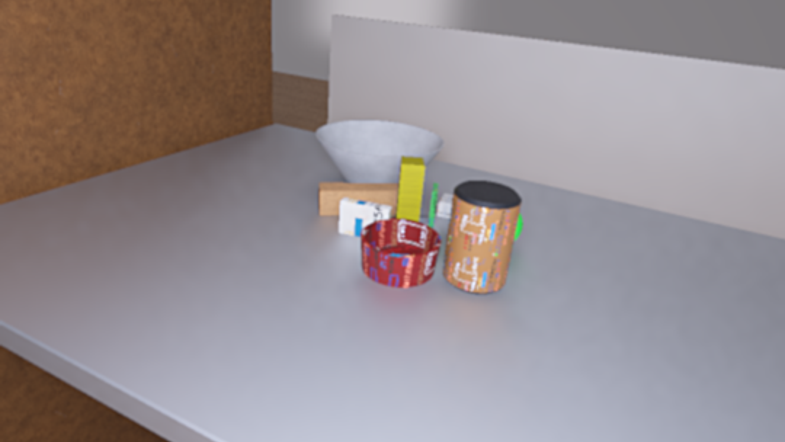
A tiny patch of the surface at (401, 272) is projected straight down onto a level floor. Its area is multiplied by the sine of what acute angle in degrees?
5 degrees
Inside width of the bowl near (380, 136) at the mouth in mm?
211 millimeters
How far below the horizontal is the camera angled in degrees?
26 degrees
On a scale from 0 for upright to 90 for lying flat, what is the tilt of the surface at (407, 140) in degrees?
33 degrees
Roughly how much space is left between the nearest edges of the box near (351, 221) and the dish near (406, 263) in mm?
12 millimeters
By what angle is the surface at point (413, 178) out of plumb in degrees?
0 degrees
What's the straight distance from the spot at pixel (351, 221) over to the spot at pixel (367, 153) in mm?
292 millimeters
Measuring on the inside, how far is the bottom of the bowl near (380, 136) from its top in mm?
67 millimeters
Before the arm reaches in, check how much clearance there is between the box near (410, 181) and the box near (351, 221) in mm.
9 millimeters
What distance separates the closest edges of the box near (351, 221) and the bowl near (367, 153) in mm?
108 millimeters
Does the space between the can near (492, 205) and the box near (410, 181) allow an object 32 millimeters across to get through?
yes
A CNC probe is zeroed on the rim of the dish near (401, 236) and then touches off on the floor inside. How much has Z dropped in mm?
34 millimeters
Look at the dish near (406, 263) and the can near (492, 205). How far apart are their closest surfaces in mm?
6 millimeters
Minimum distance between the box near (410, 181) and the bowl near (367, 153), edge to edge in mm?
81 millimeters
